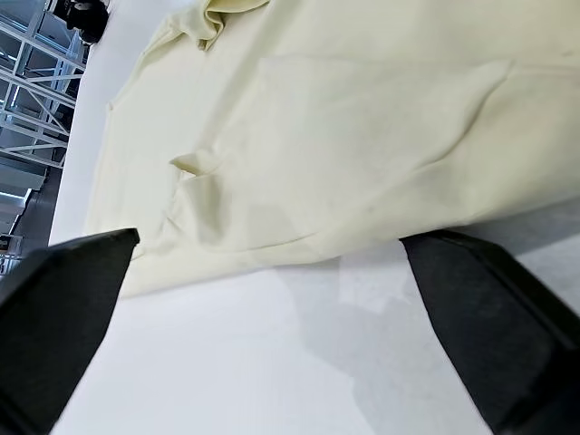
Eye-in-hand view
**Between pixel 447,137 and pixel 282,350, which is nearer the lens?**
pixel 447,137

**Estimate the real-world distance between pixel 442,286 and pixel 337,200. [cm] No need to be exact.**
4

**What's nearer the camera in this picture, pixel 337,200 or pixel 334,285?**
pixel 337,200

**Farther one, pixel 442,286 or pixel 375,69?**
pixel 375,69

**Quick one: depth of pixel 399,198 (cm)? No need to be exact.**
7

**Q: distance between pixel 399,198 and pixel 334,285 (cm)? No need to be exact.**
6

